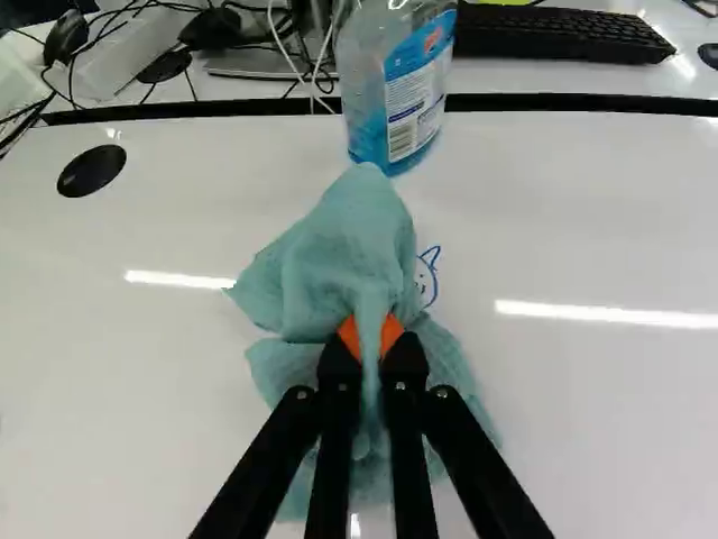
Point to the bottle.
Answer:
(387, 84)

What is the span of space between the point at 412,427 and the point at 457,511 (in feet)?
0.353

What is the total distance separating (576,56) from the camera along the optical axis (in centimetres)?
33.7

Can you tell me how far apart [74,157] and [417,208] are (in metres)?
0.449

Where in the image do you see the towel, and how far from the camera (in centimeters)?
(338, 253), 15.1 centimeters

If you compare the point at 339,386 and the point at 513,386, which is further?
the point at 513,386

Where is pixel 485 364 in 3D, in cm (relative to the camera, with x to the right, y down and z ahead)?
(8.6, 6.2, 19.8)

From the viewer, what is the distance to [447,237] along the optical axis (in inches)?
9.76

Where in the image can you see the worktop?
(147, 359)

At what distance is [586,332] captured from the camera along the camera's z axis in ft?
0.664

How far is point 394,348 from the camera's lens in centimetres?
12.7

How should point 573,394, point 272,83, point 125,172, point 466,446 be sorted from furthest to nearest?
1. point 272,83
2. point 125,172
3. point 573,394
4. point 466,446

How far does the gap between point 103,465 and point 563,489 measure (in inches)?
12.29

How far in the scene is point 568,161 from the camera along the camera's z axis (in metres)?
0.276

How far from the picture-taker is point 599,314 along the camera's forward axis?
207 millimetres

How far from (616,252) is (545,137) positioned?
0.149 m

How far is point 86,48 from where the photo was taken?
358 millimetres

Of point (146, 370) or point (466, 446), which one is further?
point (146, 370)

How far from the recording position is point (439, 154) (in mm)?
294

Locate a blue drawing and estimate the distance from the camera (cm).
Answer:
(434, 258), 23.9 cm

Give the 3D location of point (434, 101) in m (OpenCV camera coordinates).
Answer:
(0.060, -0.163, 0.243)
